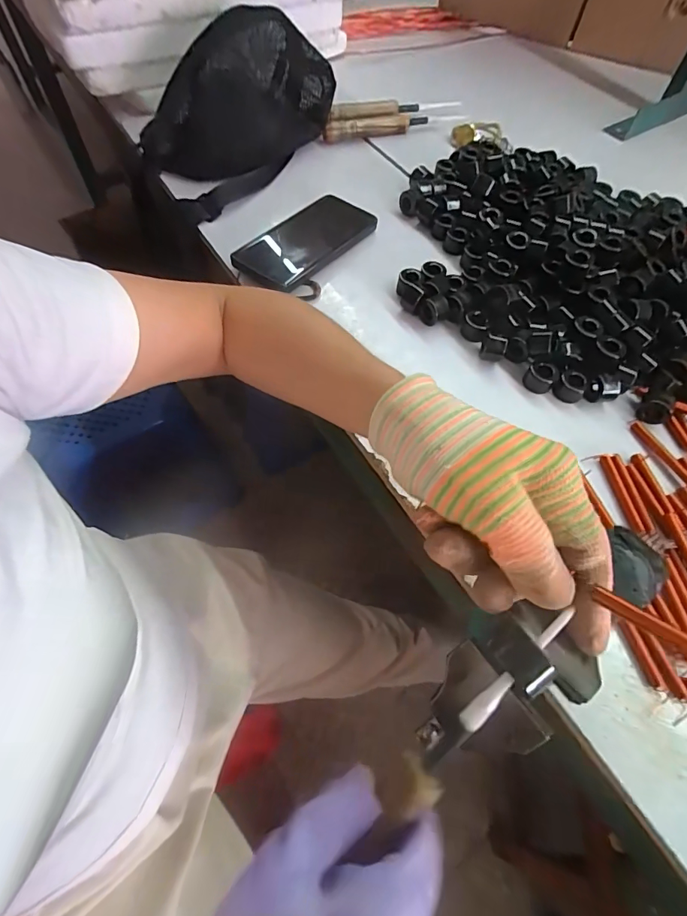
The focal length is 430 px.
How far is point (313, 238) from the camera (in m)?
0.46
